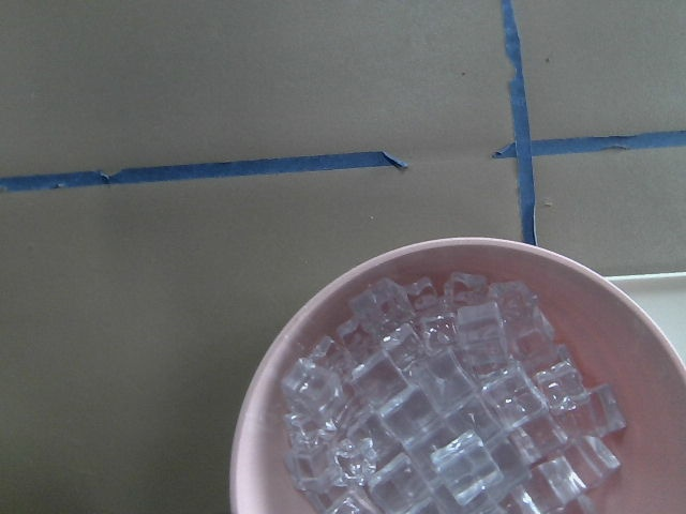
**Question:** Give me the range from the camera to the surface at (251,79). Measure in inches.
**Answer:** 12.9 in

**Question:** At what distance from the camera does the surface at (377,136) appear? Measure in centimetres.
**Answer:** 32.3 cm

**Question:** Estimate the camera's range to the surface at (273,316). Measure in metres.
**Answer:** 0.315 m

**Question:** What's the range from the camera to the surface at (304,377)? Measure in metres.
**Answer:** 0.251 m

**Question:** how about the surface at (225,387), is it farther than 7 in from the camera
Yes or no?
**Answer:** yes

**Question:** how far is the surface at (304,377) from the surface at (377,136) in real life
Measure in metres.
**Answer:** 0.162 m

